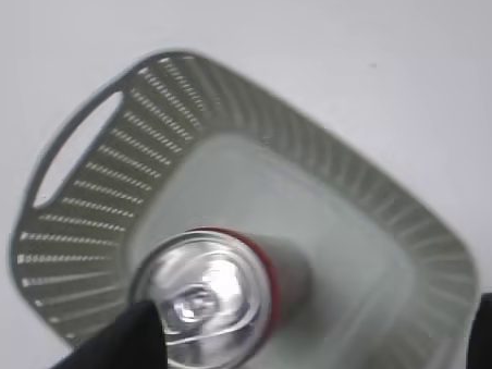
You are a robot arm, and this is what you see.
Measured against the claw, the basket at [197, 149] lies left.
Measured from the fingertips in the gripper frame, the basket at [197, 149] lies 7.8 cm left, 2.5 cm down and 24.9 cm forward.
